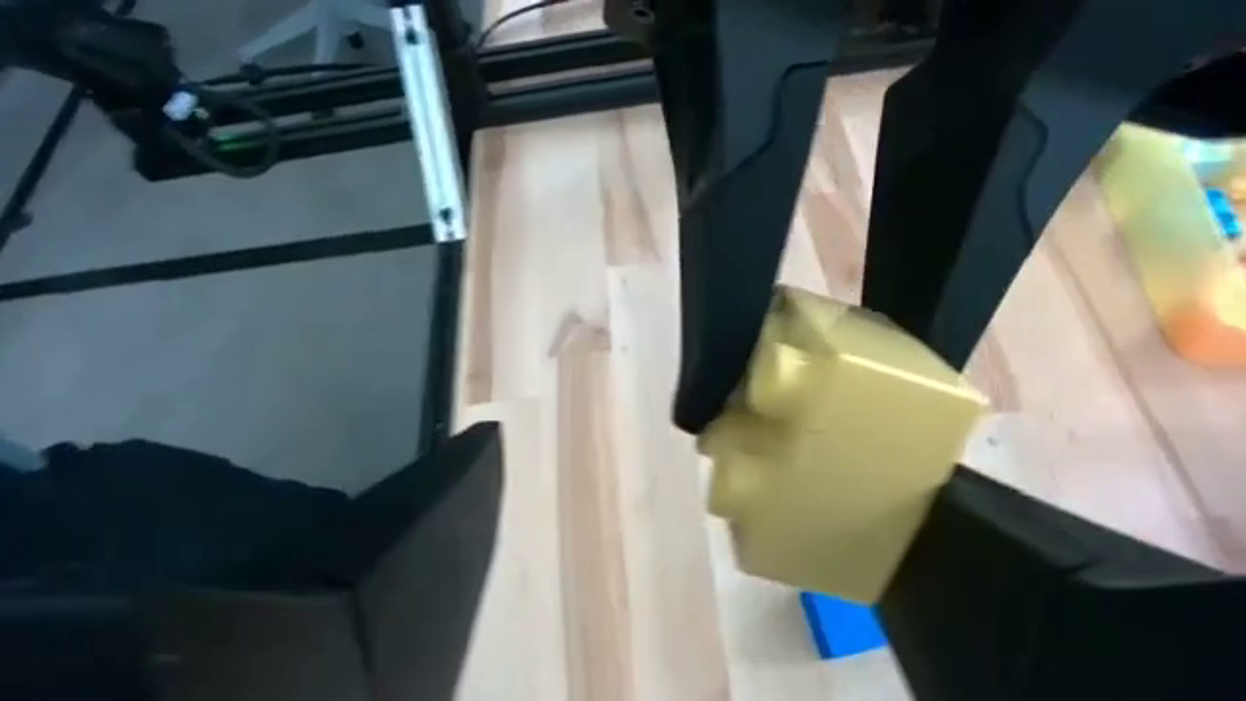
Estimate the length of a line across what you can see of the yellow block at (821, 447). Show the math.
True size ~ 2.8 cm
Endpoints: (732, 402), (930, 504)
Size in the image = sqrt((930 - 732)**2 + (504 - 402)**2) = 223 px
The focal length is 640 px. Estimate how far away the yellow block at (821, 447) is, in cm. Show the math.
Depth = focal length * true size / size in the image = 640 * 2.8 / 223 = 8.0 cm
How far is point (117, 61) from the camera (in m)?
0.448
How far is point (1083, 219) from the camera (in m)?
0.388
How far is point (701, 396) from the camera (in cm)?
8.8
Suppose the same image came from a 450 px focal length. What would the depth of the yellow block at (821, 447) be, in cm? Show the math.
Depth = focal length * true size / size in the image = 450 * 2.8 / 223 = 5.7 cm
